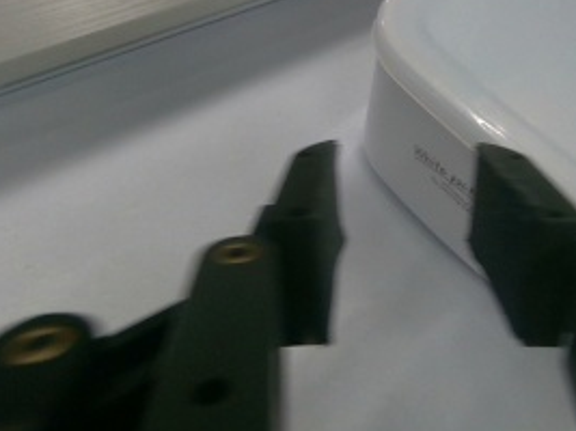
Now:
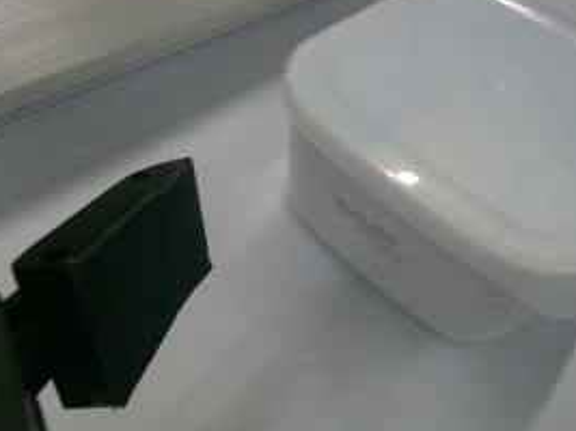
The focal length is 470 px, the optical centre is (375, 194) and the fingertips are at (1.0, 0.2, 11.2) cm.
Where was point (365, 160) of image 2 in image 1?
[456, 105]
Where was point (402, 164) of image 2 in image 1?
[493, 113]
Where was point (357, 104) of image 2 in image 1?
[449, 51]
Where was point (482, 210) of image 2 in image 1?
[573, 165]
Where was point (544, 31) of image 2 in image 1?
out of view
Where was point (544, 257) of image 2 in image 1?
out of view
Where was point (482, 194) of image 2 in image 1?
[573, 150]
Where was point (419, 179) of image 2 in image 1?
[510, 129]
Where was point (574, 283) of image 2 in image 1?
out of view
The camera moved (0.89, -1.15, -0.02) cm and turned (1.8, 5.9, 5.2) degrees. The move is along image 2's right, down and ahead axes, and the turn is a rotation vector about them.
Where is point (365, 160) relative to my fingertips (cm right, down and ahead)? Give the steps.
Same point in image 1: (456, 105)
Lens distortion: small
Corrected for the turn = (456, 105) rotated by (-1.8, -5.9, -5.2) degrees = (399, 116)
Parallax in y = 116 − 160 = -44 px
Pixels from centre = 116 − 194 = -78 px
Depth = (focal length × move down − pixels from centre × move ahead) / parallax = (470 × (-1.15) − (-78) × (-0.02)) / (-44) = (-540.5 − 1.56) / (-44) = -542.06 / (-44) = 12.3 cm
Right of the camera = (x − centre x) × depth / focal length = (365 − 375) × 12.3 / 470 = -0.3 cm
Down from the camera = (y − centre y) × depth / focal length = (160 − 194) × 12.3 / 470 = -0.9 cm
Offset = (right, down, depth) − fingertips = (-0.3, -0.9, 12.3) − (1.0, 0.2, 11.2) = (-1.3, -1.1, 1.1) cm
If I closed now, would that point be between the fingertips? maybe
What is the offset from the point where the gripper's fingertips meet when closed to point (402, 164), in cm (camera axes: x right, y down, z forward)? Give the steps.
Same point in image 1: (493, 113)
Lens distortion: small
Corrected for the turn = (493, 113) rotated by (-1.8, -5.9, -5.2) degrees = (435, 122)
Parallax in y = 122 − 164 = -42 px
Pixels from centre = 122 − 194 = -72 px
Depth = (focal length × move down − pixels from centre × move ahead) / parallax = (470 × (-1.15) − (-72) × (-0.02)) / (-42) = (-540.5 − 1.44) / (-42) = -541.94 / (-42) = 12.9 cm
Right of the camera = (x − centre x) × depth / focal length = (402 − 375) × 12.9 / 470 = 0.7 cm
Down from the camera = (y − centre y) × depth / focal length = (164 − 194) × 12.9 / 470 = -0.8 cm
Offset = (right, down, depth) − fingertips = (0.7, -0.8, 12.9) − (1.0, 0.2, 11.2) = (-0.3, -1.0, 1.7) cm
If I closed now, would that point be between the fingertips? no
